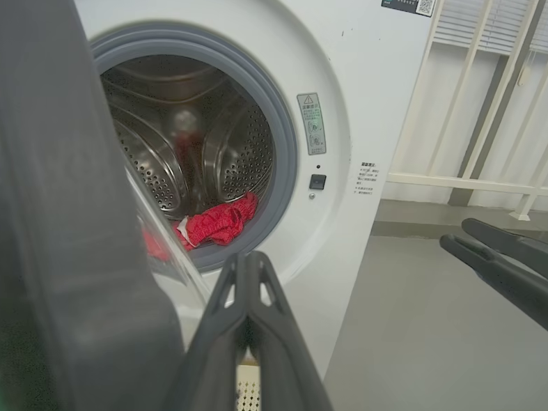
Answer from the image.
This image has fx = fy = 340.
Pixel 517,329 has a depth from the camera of 100.8 cm.
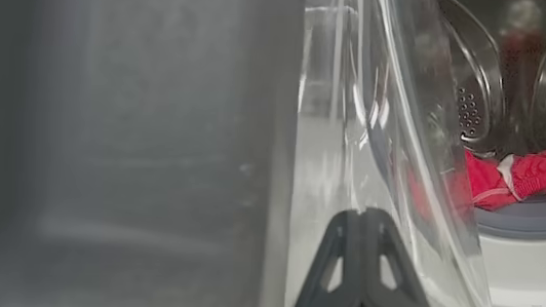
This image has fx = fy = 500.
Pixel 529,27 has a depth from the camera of 72.3 cm.
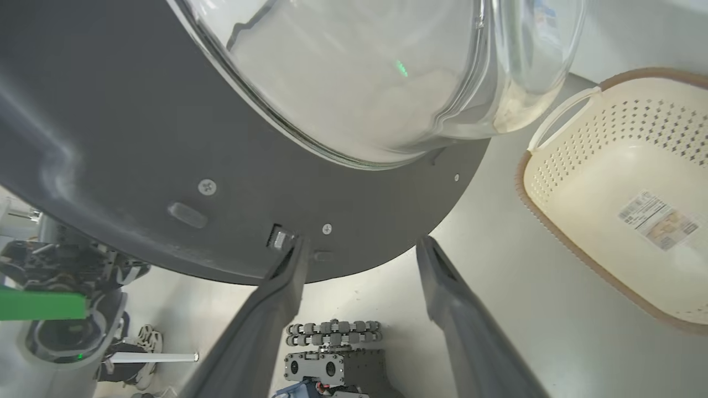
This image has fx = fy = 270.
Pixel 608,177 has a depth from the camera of 38.6 cm.
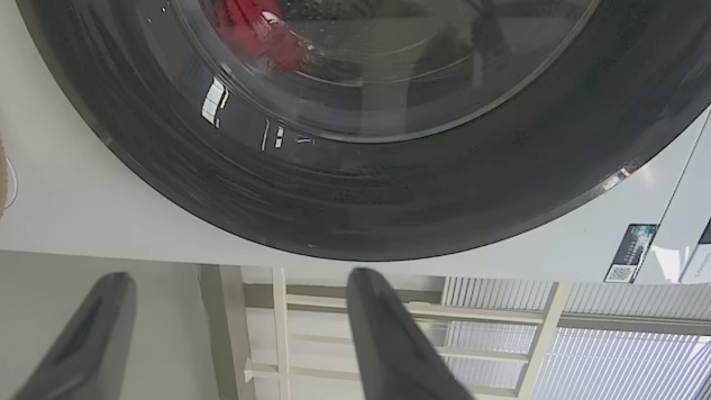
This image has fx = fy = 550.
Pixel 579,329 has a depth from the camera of 168.0 cm.
